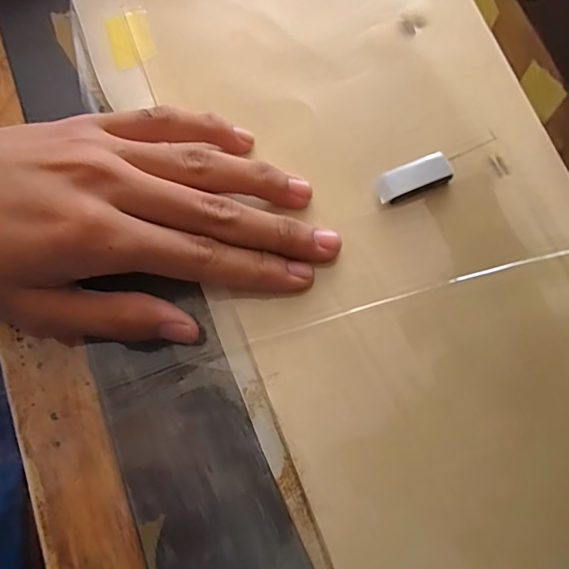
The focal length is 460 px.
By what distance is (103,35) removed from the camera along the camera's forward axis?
0.742 feet

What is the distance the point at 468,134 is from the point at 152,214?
0.467 feet

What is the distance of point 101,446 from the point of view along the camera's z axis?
18.1cm

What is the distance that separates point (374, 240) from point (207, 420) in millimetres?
101

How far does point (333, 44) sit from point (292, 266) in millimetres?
115

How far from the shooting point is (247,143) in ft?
0.671

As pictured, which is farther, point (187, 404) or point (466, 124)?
point (466, 124)

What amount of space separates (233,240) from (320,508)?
105 millimetres

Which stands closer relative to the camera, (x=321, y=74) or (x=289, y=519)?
(x=289, y=519)

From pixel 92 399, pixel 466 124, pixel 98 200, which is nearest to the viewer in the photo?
pixel 98 200

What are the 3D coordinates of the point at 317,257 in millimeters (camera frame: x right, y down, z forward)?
(13, -11, 190)

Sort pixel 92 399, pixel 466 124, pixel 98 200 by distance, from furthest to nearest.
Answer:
1. pixel 466 124
2. pixel 92 399
3. pixel 98 200

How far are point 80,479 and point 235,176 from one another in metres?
0.133

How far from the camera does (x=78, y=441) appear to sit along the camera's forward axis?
183 millimetres

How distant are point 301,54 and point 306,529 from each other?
0.205 metres

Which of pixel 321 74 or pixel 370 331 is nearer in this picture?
pixel 370 331

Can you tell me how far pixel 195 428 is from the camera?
180 mm

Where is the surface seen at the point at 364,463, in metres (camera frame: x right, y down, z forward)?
(0.030, 0.067, 0.174)

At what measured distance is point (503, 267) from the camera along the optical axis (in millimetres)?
193

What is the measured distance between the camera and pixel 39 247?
0.521 feet

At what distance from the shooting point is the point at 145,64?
221 millimetres

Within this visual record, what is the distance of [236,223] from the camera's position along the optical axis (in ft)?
0.587

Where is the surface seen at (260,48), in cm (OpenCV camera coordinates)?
(-1.1, -11.3, 22.2)
